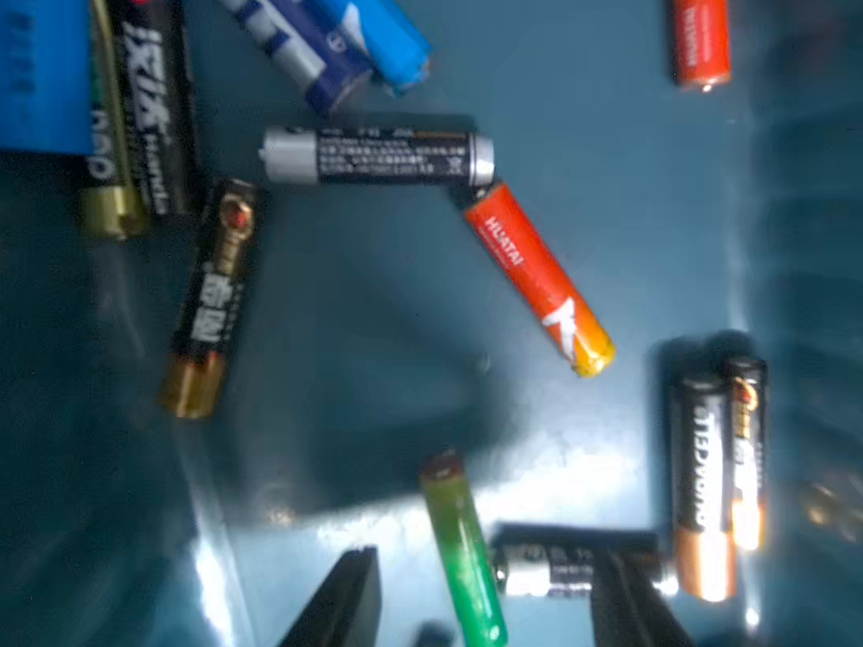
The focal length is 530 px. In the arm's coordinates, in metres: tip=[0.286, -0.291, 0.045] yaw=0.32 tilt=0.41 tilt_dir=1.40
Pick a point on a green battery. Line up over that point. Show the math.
Green battery: pixel (447, 491)
Spot straight below the gripper: (479, 508)
Error right in the image ≈ -0.007 m
Error up in the image ≈ 0.005 m
Image right, in the arm's axes = (cos(yaw), sin(yaw)) = (cos(0.32), sin(0.32)) = (0.949, 0.315)
Image up, in the arm's axes = (-sin(yaw), cos(yaw)) = (-0.315, 0.949)
Move = error right * image right + error up * image up = -0.007 * (0.949, 0.315) + 0.005 * (-0.315, 0.949) = (-0.008, 0.003) m
New position = tip + move = (0.286, -0.291) + (-0.008, 0.003) = (0.278, -0.288) m
Distance to move = sqrt((-0.008)^2 + 0.003^2) = 0.009 m
Lined up before moving (within 0.02 m)? 0.009 < 0.02, so yes
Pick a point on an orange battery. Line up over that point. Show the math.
Orange battery: pixel (499, 222)
Spot straight below the gripper: (479, 508)
Error right in the image ≈ 0.005 m
Error up in the image ≈ 0.059 m
Image right, in the arm's axes = (cos(yaw), sin(yaw)) = (cos(0.32), sin(0.32)) = (0.949, 0.315)
Image up, in the arm's axes = (-sin(yaw), cos(yaw)) = (-0.315, 0.949)
Move = error right * image right + error up * image up = 0.005 * (0.949, 0.315) + 0.059 * (-0.315, 0.949) = (-0.014, 0.058) m
New position = tip + move = (0.286, -0.291) + (-0.014, 0.058) = (0.272, -0.233) m
Distance to move = sqrt((-0.014)^2 + 0.058^2) = 0.060 m
Lined up before moving (within 0.02 m)? 0.060 >= 0.02, so no
